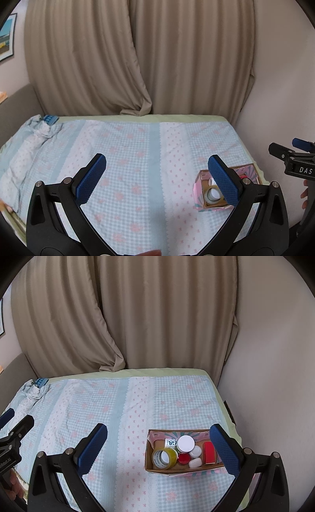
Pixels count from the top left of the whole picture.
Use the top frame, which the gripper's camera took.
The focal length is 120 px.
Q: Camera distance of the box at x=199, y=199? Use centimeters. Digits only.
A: 40.6
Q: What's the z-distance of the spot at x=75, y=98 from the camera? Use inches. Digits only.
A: 32.6
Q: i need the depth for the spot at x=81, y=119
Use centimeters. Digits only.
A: 90.7
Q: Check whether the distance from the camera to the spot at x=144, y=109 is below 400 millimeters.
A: No
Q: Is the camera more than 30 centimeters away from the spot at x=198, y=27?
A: Yes
